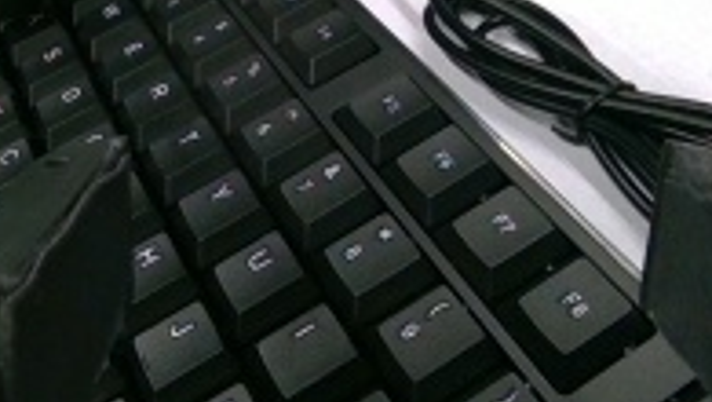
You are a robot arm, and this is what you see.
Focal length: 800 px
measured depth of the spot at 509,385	5.0 in
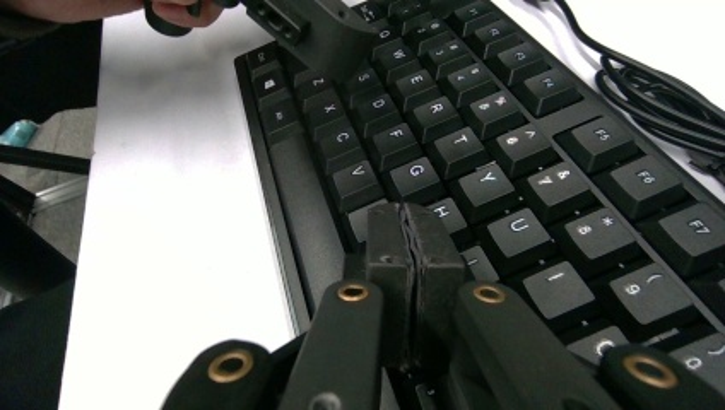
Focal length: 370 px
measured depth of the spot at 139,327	5.6 in
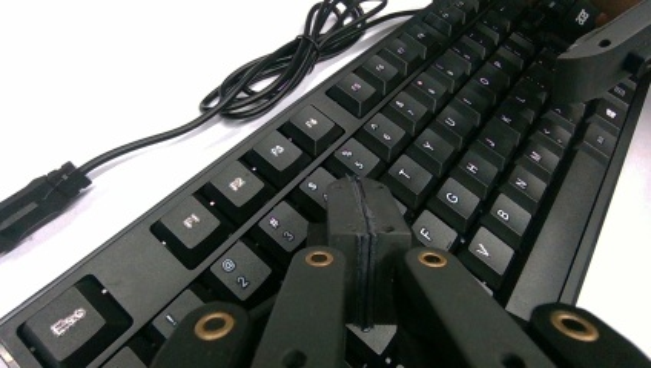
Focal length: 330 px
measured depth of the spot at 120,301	3.6 in
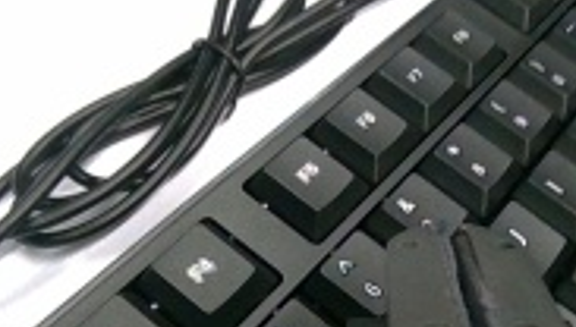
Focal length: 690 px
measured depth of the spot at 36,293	5.6 in
